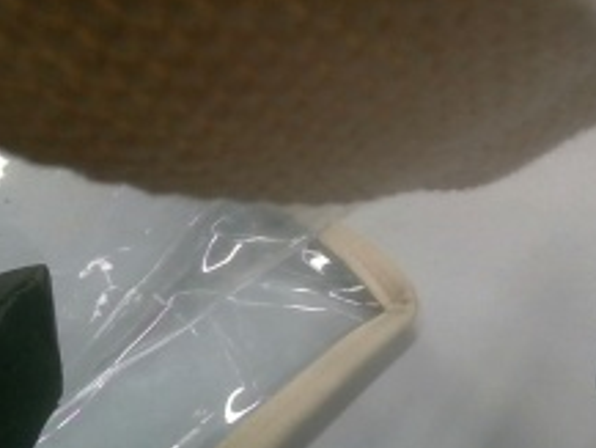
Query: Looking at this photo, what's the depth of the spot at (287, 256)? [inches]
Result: It's 7.0 in away.
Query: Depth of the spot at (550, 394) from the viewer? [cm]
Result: Depth: 16.7 cm.
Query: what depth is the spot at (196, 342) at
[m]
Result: 0.157 m.
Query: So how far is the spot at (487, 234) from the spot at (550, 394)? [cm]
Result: My estimate is 6.0 cm.
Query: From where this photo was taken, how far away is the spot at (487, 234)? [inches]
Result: 8.2 in, roughly.
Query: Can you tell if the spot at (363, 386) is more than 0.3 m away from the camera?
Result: No.
